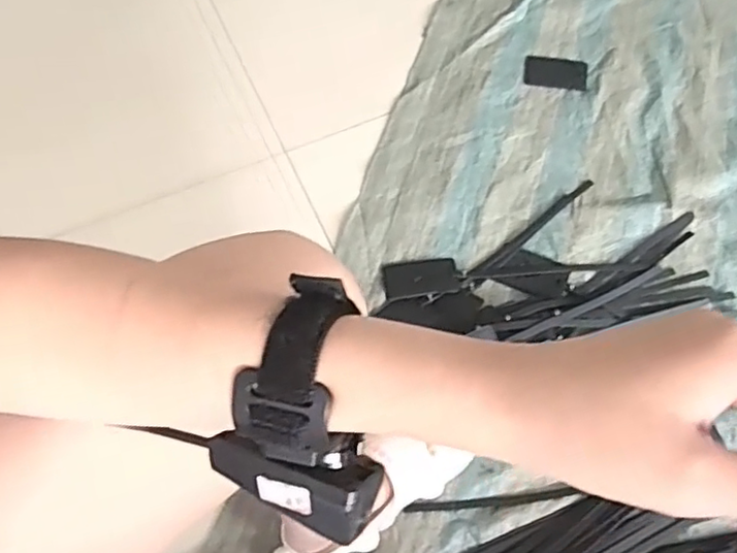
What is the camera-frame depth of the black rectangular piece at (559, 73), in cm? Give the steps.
Opposite edges: (523, 70), (587, 77)
Physical span across the line of sight: about 10.4 cm
Span in the image = sqrt((587 - 523)^2 + (77 - 70)^2) = 64 px
Focal length: about 650 px
Depth = focal length * physical span / span in the image = 650 * 10.4 / 64 = 105.6 cm
